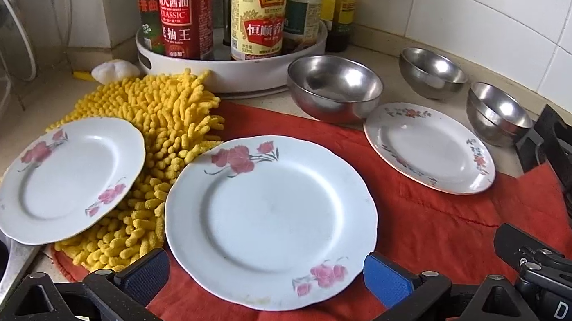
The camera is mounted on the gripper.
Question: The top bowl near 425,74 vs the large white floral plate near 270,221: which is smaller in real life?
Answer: The top bowl

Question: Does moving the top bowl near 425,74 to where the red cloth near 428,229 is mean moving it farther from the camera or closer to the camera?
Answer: Closer

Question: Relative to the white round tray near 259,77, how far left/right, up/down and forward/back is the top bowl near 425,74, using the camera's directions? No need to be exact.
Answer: Right 9in; up 1in; forward 1in

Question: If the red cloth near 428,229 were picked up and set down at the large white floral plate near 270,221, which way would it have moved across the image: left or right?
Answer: Left

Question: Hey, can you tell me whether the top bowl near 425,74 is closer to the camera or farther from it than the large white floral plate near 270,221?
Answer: Farther

